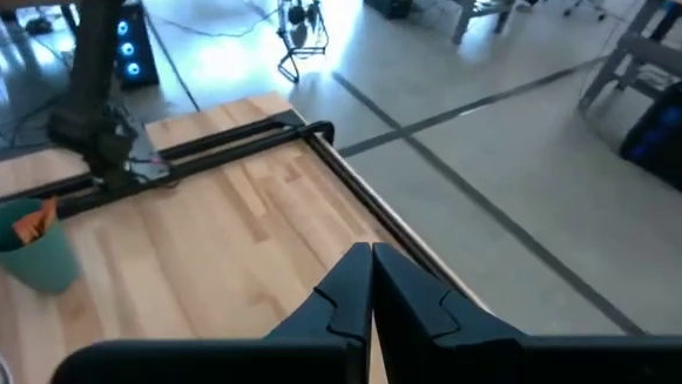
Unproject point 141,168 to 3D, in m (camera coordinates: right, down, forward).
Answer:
(-0.357, -0.042, 0.683)

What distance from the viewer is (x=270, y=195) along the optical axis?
2.340ft

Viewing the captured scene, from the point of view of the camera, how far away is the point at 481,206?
201.0cm

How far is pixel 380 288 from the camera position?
0.298 feet

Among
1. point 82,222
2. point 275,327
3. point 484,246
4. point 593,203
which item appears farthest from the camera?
point 593,203

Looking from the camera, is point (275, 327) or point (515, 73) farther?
point (515, 73)

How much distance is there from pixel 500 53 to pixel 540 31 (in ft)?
2.812

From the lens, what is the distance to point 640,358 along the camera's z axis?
34 millimetres

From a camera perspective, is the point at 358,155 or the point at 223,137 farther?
the point at 358,155

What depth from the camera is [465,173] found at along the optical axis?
2.176m

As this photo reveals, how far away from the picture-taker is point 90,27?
53.9 centimetres

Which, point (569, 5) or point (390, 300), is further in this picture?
point (569, 5)

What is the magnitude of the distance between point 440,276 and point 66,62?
104.49 inches

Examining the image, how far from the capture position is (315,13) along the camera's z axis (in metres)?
2.651

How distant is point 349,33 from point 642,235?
8.359ft

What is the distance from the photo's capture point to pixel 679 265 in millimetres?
1875

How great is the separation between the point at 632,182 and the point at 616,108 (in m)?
0.866

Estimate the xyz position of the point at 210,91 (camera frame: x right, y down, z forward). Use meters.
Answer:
(-0.829, -0.643, 2.442)

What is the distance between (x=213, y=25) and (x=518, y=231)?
273.8 cm

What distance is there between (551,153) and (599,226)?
23.18 inches

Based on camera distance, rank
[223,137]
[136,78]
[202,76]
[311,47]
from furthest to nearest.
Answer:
[311,47] > [202,76] > [136,78] > [223,137]

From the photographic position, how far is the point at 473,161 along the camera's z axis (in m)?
2.264

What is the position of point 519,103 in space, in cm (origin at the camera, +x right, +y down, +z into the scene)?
(130.6, -64.4, 277.9)
